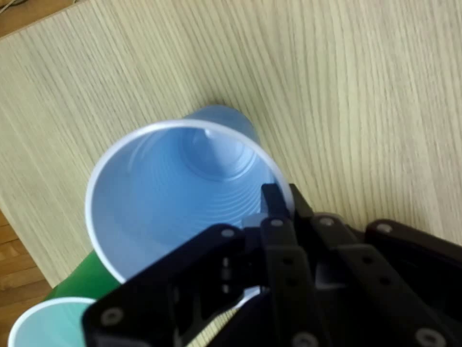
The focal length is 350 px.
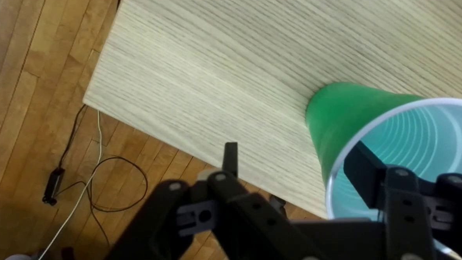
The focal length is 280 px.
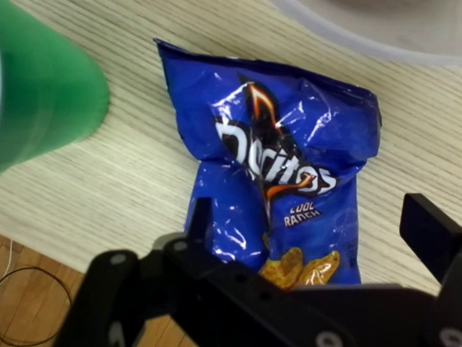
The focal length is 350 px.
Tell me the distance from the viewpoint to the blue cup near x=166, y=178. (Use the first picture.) 8.9in, roughly.
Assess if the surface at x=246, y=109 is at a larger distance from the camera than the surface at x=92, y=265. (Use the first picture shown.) Yes
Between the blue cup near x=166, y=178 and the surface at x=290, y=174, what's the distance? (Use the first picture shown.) ~4.3in
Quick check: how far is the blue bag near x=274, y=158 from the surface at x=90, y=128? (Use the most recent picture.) Straight line: 4.2in.
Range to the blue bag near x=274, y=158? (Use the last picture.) It's about 6.4in away.
